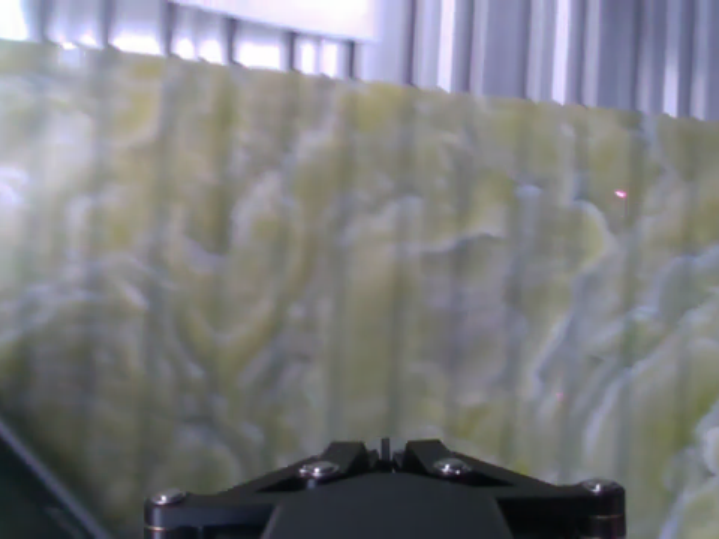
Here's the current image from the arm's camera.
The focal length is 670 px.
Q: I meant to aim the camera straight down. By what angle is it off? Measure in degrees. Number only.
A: 2
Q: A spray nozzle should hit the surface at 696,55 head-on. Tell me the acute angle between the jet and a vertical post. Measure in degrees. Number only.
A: 0
